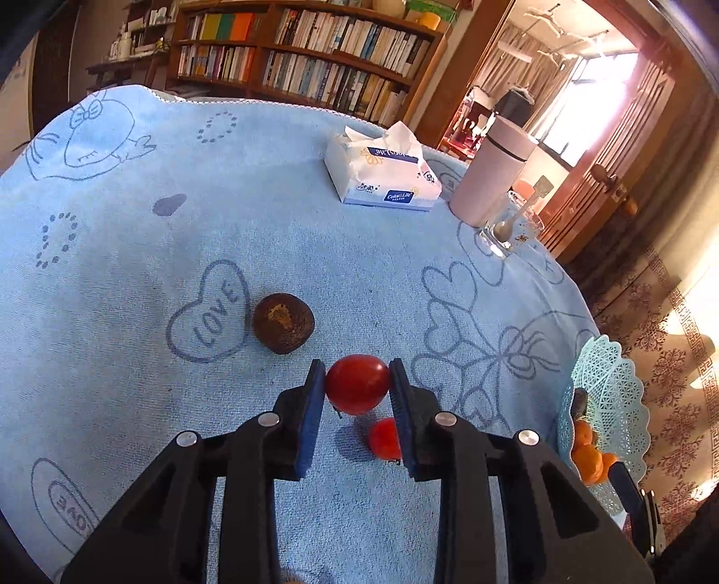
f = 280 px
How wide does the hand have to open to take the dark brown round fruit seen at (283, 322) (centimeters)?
3.7
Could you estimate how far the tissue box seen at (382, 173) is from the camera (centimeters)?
27.1
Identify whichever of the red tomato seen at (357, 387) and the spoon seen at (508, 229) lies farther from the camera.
spoon
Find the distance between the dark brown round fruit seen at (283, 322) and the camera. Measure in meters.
0.164
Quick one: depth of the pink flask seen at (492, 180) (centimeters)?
30.3
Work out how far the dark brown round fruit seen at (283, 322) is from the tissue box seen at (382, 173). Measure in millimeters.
195
